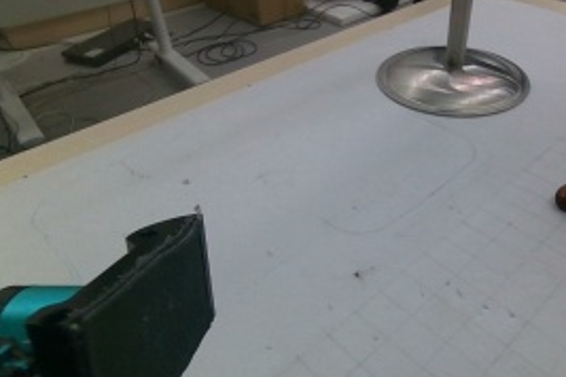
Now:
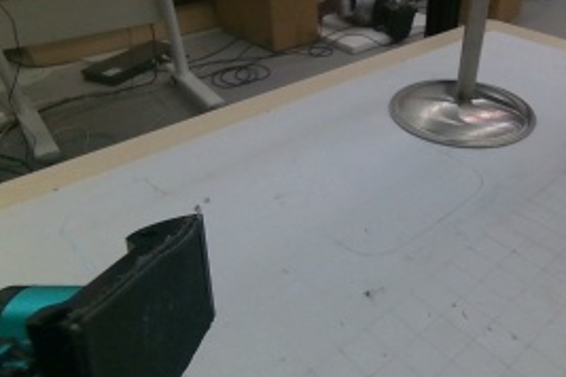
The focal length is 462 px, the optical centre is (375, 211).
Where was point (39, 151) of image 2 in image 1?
[22, 137]
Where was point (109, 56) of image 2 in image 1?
[89, 36]
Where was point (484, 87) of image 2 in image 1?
[476, 54]
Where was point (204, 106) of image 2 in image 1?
[189, 85]
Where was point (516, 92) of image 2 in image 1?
[509, 57]
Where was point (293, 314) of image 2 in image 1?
[279, 299]
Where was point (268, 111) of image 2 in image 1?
[249, 85]
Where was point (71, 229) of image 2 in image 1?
[42, 218]
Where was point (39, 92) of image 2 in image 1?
[19, 76]
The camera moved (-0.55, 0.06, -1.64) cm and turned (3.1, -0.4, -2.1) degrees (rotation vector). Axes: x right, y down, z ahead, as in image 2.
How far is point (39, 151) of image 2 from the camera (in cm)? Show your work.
Same point in image 1: (22, 137)
Lens distortion: small
With the camera's turn undone = (22, 137) rotated by (-3.1, 0.4, 2.1) degrees = (32, 150)
Parallax in x = 32 − 39 = -7 px, too small to triangulate
Depth ≈ 144.9 cm
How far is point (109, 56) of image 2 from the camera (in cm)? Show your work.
Same point in image 1: (89, 36)
Lens distortion: small
With the camera's turn undone = (89, 36) rotated by (-3.1, 0.4, 2.1) degrees = (105, 55)
Parallax in x = 105 − 109 = -4 px, too small to triangulate
Depth ≈ 220.8 cm
